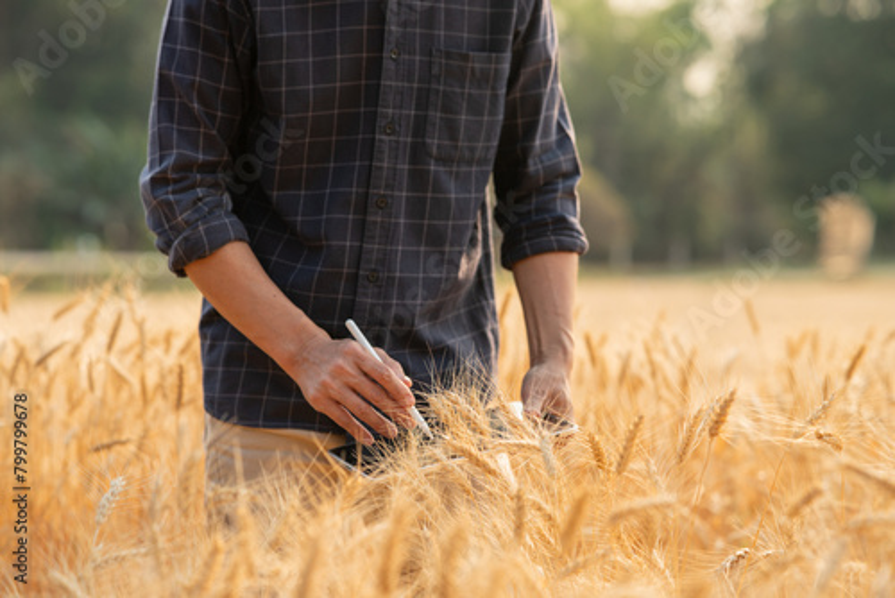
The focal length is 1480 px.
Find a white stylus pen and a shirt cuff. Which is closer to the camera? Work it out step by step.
White stylus pen: at (371, 351), depth ≈ 154.6 cm
Shirt cuff: at (543, 244), depth ≈ 181.7 cm
Comparison: 154.6 < 181.7
Closer to the camera: white stylus pen
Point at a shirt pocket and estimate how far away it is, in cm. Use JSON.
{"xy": [466, 104], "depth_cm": 173.4}
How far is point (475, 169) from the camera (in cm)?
176.9
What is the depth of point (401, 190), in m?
1.699
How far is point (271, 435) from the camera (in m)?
1.715
